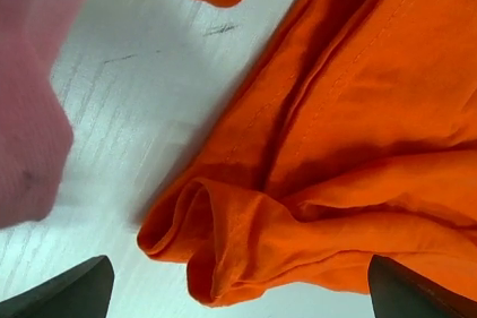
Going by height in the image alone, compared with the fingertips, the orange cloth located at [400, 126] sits higher.
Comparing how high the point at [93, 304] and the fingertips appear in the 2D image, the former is lower.
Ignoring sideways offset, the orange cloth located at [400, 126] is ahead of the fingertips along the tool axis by 63 millimeters.
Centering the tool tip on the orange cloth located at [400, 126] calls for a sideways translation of 67 millimeters right.
